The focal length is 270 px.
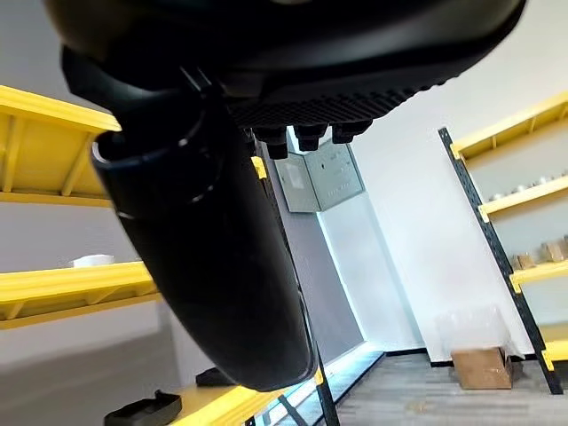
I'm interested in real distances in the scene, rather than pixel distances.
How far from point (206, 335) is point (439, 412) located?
198.1cm

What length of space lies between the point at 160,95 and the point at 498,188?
2041 mm

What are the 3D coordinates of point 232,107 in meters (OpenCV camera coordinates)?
(-0.012, -0.026, 0.061)

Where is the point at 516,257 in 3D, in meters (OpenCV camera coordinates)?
(1.328, 0.205, 1.521)

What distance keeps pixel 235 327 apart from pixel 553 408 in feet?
6.236

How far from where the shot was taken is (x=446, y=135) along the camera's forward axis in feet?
5.558

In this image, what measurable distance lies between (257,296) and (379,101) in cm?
5.6

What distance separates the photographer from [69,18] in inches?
1.55

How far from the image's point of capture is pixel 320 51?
0.147ft

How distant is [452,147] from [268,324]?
185.1cm

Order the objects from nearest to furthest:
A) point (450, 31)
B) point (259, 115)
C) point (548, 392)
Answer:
point (450, 31) < point (259, 115) < point (548, 392)

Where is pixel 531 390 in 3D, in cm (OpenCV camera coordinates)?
(132.0, 89.5, 139.5)

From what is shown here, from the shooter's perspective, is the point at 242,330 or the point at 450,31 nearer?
the point at 450,31

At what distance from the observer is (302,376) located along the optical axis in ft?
0.300

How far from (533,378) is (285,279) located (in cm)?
217.6

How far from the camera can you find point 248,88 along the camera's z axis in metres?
0.054

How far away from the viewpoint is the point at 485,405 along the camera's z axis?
142.3 cm

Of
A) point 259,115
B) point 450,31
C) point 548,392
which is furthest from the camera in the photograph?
point 548,392

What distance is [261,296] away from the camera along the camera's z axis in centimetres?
7.0

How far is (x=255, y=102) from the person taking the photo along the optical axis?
0.194ft

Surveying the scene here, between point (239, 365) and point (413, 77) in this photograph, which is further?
point (239, 365)

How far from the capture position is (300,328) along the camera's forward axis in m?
0.085

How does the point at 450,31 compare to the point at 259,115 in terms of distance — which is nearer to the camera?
the point at 450,31
